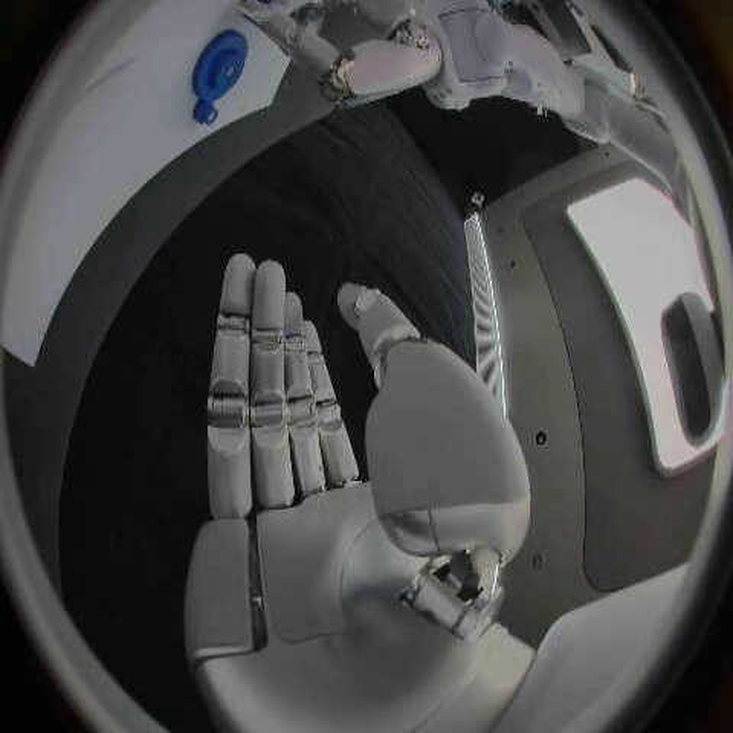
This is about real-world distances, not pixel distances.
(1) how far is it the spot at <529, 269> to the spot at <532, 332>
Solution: 0.594 meters
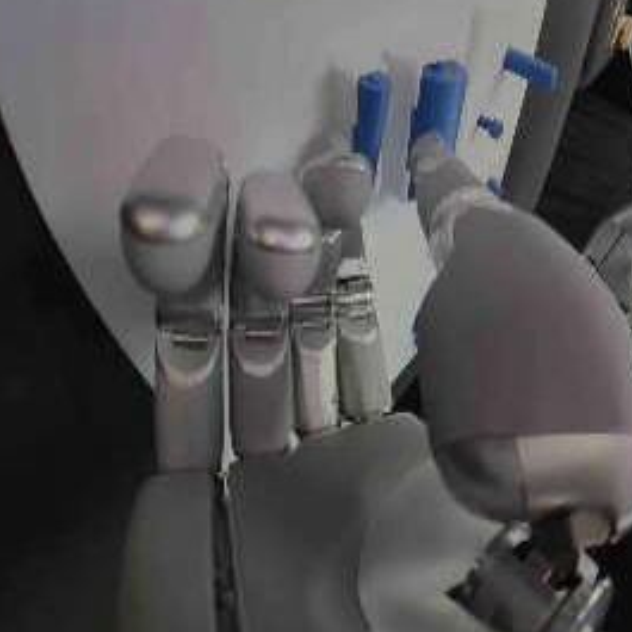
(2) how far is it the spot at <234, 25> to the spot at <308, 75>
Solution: 0.034 meters
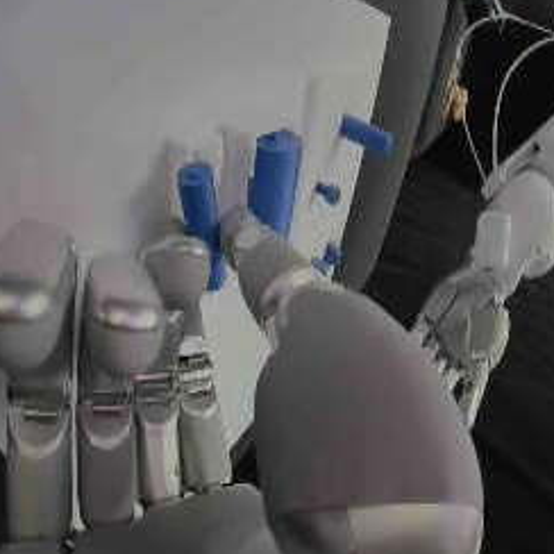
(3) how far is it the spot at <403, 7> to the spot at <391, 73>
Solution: 0.066 meters
